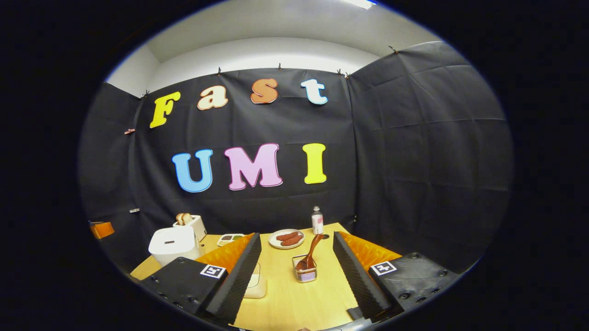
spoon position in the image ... [312, 250]
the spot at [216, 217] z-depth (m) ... 0.841
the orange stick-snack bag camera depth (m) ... no orange stick-snack bag in view
